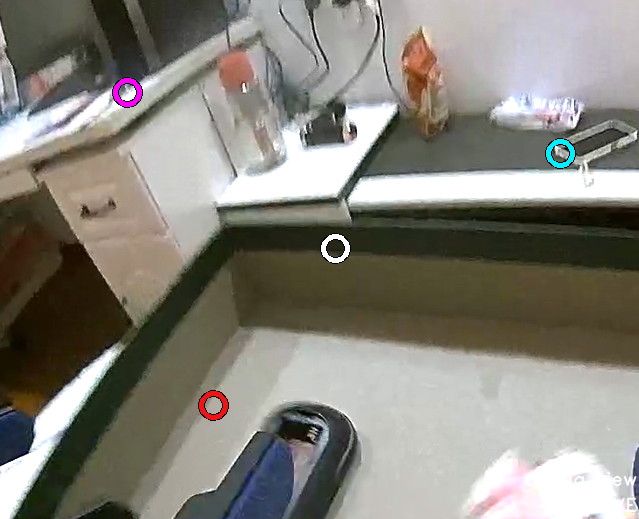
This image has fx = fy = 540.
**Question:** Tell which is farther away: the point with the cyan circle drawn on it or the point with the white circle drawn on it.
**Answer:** I'd go with the point with the cyan circle drawn on it.

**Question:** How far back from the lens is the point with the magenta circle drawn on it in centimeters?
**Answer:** Depth: 98 centimeters.

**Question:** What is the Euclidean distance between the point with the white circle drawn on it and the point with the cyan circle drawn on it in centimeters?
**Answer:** 81 centimeters or so.

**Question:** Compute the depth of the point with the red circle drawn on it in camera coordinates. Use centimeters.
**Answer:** Looks like 27 centimeters.

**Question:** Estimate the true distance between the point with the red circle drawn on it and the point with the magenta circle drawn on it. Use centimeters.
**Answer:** Just about 87 centimeters.

